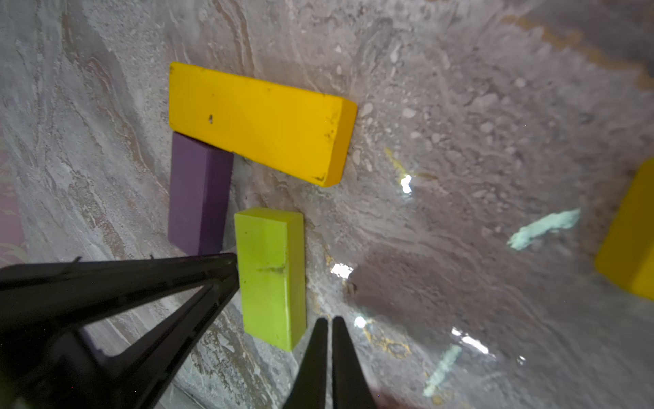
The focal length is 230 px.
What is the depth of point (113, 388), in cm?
8.9
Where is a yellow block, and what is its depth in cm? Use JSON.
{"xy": [287, 126], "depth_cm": 8.5}
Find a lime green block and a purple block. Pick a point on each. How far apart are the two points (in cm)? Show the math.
Lime green block: pixel (269, 230), depth ≈ 10.0 cm
Purple block: pixel (201, 164), depth ≈ 11.0 cm
Difference in the image plane ≈ 4.5 cm
Depth difference = 11.0 - 10.0 = 1.0 cm
Total distance = √(difference in the image plane² + depth difference²) = √(4.5² + 1.0²) = 4.6 cm
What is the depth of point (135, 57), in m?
0.140
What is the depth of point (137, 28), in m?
0.135
